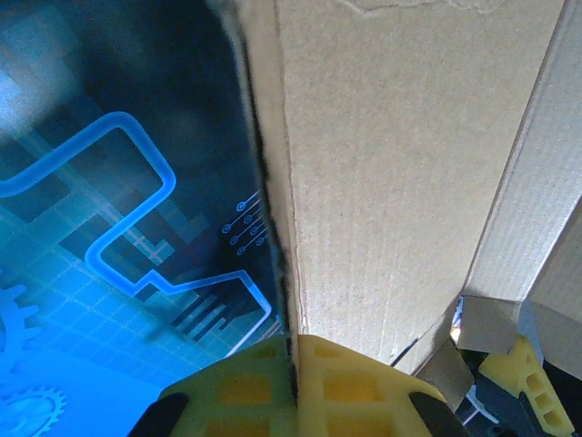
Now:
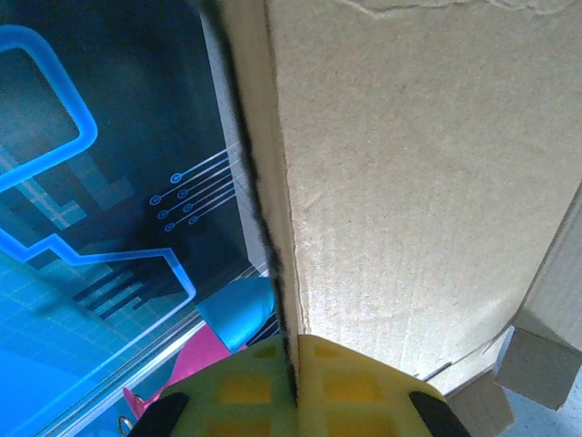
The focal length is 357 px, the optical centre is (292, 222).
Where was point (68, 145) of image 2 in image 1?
[156, 194]
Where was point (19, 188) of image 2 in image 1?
[125, 236]
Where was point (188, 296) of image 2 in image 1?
[265, 313]
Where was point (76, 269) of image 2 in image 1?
[172, 297]
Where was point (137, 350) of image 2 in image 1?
hidden
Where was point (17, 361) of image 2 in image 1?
[136, 384]
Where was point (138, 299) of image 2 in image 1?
[223, 319]
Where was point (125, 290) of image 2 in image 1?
[212, 313]
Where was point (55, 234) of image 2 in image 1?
[153, 270]
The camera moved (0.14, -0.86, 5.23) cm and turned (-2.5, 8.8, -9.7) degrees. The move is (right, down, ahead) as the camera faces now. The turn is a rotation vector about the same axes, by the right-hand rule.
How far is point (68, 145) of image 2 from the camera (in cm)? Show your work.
Match in image 1: (156, 194)
Lens distortion: small
Without the rotation = (156, 194) rotated by (2.5, -8.8, 9.7) degrees = (97, 146)
Shift in x = 97 - 68 = 29 px
Pixels from centre = 97 - 292 = -195 px
Depth = (focal length * move right - pixels from centre * move ahead) / shift = (357 * 0.14 - (-195) * 5.23) / 29 = (49.98 - (-1019.85)) / 29 = 1069.83 / 29 = 36.9 cm
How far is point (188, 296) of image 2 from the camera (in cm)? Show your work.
Match in image 1: (265, 313)
Lens distortion: small
Without the rotation = (265, 313) rotated by (2.5, -8.8, 9.7) degrees = (195, 288)
Shift in y = 288 - 296 = -8 px, too small to triangulate
Estimated depth ≈ 76.2 cm
